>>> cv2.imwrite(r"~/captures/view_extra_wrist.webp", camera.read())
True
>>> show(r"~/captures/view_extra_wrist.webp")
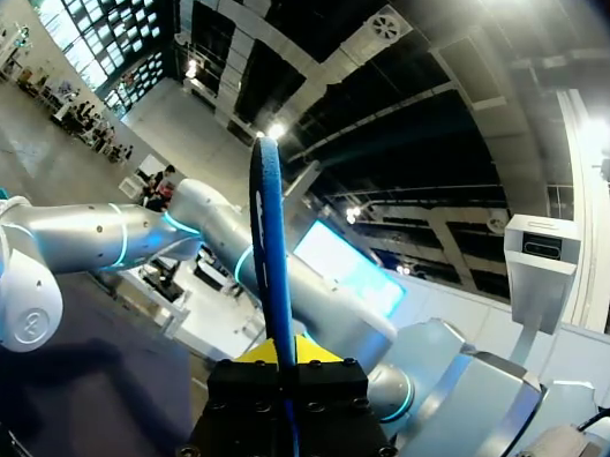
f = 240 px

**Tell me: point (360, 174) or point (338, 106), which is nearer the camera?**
Pretty sure it's point (338, 106).

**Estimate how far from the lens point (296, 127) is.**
Looks like 6.75 m.

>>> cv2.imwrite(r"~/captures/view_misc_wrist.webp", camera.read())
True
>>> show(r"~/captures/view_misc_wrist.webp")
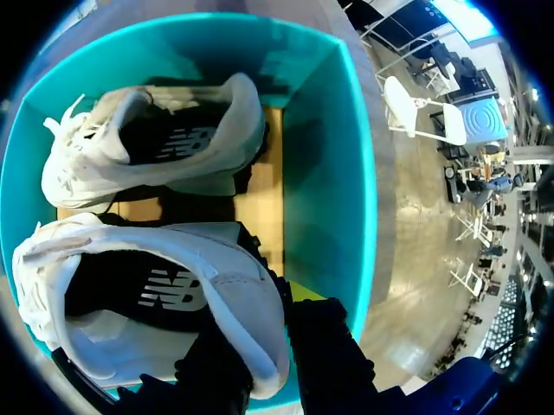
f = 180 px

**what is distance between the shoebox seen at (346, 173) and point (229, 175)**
I'd say 0.10 m.

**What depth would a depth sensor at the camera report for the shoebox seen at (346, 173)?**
It's about 0.11 m away.

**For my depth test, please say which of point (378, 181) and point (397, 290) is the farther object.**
That's point (397, 290).

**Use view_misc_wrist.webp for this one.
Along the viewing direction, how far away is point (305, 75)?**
That's 0.14 m.

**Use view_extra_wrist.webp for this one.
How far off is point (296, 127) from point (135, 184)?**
My estimate is 4.97 m.

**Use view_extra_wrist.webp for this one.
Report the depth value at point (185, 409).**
About 0.51 m from the camera.

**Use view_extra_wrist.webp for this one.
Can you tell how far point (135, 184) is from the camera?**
Close to 5.64 m.

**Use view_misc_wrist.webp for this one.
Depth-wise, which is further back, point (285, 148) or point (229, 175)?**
I think point (285, 148).

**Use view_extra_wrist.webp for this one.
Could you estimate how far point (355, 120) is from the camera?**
I'd estimate 5.40 m.

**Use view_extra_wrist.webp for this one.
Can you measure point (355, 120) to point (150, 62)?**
It's about 7.30 m.

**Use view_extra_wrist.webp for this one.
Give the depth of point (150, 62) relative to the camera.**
I'd say 5.77 m.

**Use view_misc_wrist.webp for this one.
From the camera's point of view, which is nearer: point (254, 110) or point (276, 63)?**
Point (254, 110).

